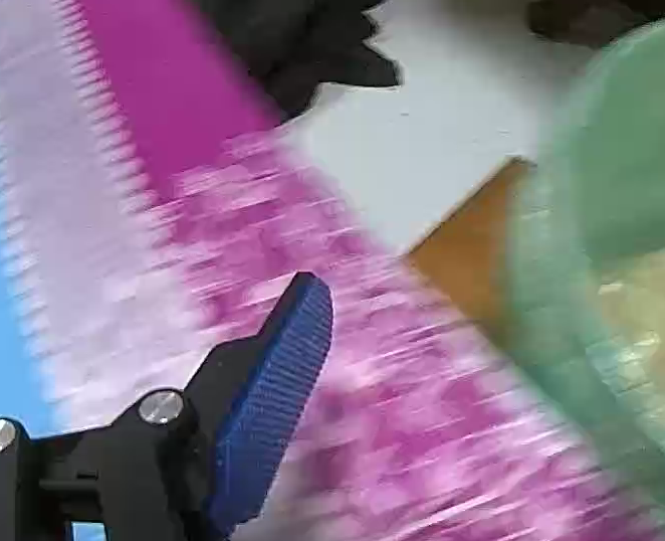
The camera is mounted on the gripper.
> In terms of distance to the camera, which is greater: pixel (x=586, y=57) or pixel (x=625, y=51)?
pixel (x=586, y=57)
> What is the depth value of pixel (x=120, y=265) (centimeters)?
20.5 centimeters
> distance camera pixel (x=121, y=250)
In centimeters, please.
20.7 centimeters
